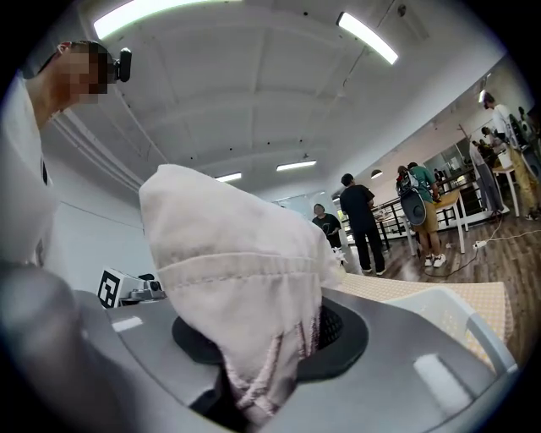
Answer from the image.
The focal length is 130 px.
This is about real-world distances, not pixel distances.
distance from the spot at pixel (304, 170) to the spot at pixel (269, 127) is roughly 2.34 metres
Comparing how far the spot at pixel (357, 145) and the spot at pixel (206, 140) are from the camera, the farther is the spot at pixel (357, 145).
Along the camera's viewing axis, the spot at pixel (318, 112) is 2.59 metres out.
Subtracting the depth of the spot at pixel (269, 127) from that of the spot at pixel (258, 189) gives 1.36 metres.
